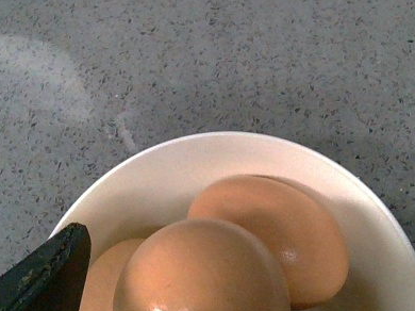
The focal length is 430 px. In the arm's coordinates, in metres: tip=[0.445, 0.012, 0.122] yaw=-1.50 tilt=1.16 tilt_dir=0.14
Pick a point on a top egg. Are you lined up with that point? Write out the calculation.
Top egg: at (199, 307)
Going straight down, the gripper lands at: (253, 235)
Gap right in the picture ≈ -0.010 m
Gap up in the picture ≈ -0.018 m
Picture right, in the arm's axes = (cos(yaw), sin(yaw)) = (cos(-1.50), sin(-1.50)) = (0.071, -0.997)
Picture up, in the arm's axes = (-sin(yaw), cos(yaw)) = (0.997, 0.071)
Move = gap right × picture right + gap up × picture up = -0.010 × (0.071, -0.997) + (-0.018) × (0.997, 0.071) = (-0.019, 0.009) m
Target = tip + move = (0.445, 0.012) + (-0.019, 0.009) = (0.426, 0.021) m
Length of the move = √((-0.019)² + 0.009²) = 0.021 m
Lined up (within 0.02 m)? 0.021 ≥ 0.02, so no
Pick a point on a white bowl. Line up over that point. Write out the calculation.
White bowl: at (389, 284)
Going straight down, the gripper lands at: (253, 235)
Gap right in the picture ≈ 0.036 m
Gap up in the picture ≈ -0.003 m
Picture right, in the arm's axes = (cos(yaw), sin(yaw)) = (cos(-1.50), sin(-1.50)) = (0.071, -0.997)
Picture up, in the arm's axes = (-sin(yaw), cos(yaw)) = (0.997, 0.071)
Move = gap right × picture right + gap up × picture up = 0.036 × (0.071, -0.997) + (-0.003) × (0.997, 0.071) = (0.000, -0.036) m
Target = tip + move = (0.445, 0.012) + (0.000, -0.036) = (0.445, -0.024) m
Length of the move = √(0.000² + (-0.036)²) = 0.036 m
Lined up before the move (within 0.02 m)? 0.036 ≥ 0.02, so no
